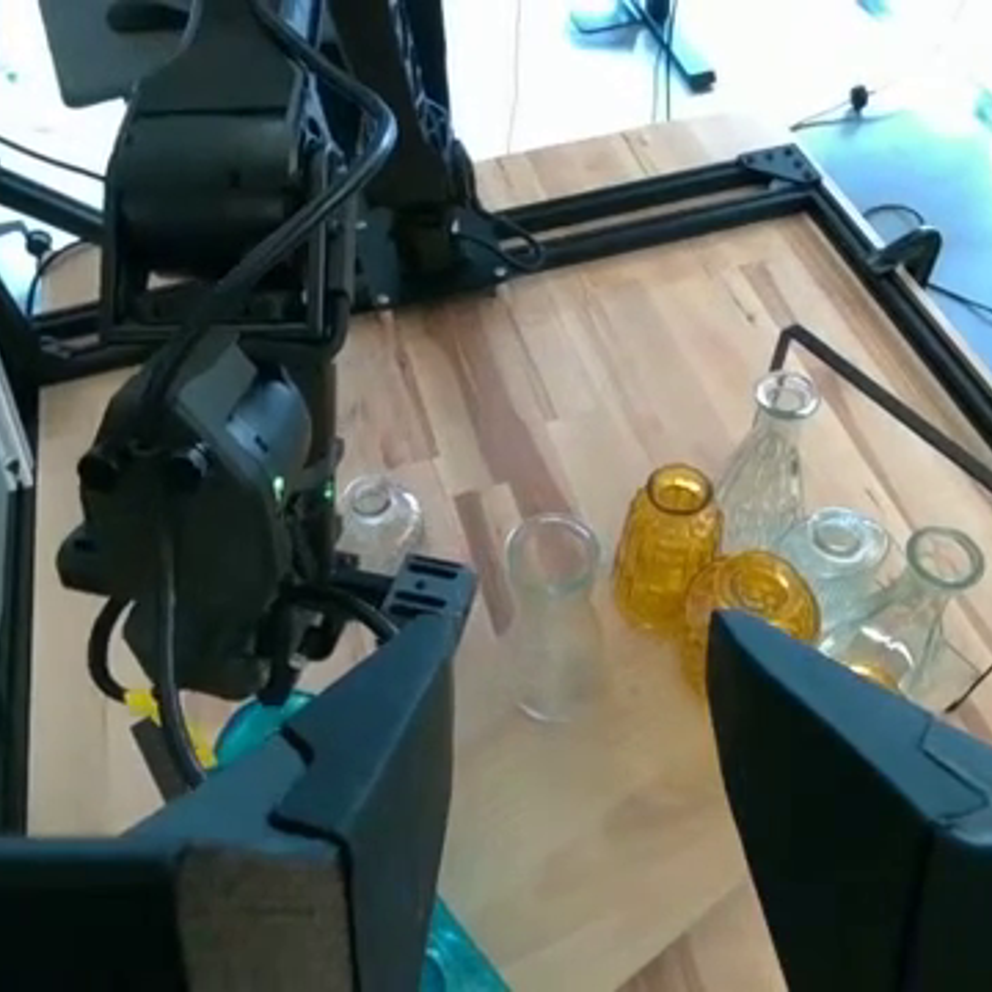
The lateral shift required before the jaws line up with the amber vase at 668,541 is 8.2 cm to the right.
Along where the gripper points, the separation between its tips and the amber vase at 668,541 is 36.2 cm.
